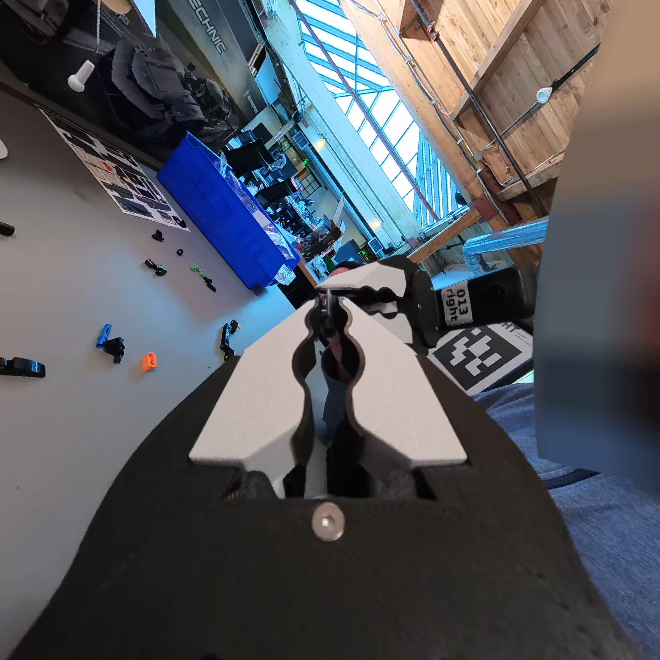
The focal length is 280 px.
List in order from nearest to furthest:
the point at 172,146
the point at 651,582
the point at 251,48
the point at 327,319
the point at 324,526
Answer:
the point at 324,526 → the point at 327,319 → the point at 651,582 → the point at 172,146 → the point at 251,48

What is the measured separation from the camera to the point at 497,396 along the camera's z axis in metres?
0.377

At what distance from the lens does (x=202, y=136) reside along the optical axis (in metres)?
0.613

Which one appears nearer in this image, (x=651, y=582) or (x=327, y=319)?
(x=327, y=319)

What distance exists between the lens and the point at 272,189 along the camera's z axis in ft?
10.431

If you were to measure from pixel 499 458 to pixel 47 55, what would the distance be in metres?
0.589

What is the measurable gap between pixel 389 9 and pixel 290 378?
539.1cm

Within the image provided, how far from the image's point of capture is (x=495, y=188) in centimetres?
384.4

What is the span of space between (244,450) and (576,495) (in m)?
0.271

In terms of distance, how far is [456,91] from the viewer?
11.892ft

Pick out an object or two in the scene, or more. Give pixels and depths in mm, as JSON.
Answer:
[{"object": "grey axle", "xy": [327, 316], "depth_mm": 133}, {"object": "grey table", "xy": [71, 446], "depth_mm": 159}]

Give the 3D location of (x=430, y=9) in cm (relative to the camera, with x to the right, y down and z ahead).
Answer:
(117.4, -373.9, 323.4)

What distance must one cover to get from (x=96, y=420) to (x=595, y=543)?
1.097 feet

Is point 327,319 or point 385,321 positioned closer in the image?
point 327,319

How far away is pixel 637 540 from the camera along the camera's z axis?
17.4cm

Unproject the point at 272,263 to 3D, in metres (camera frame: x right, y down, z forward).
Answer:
(-0.112, -0.131, 0.541)

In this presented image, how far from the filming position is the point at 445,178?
16.370 ft

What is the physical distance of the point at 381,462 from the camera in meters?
0.068
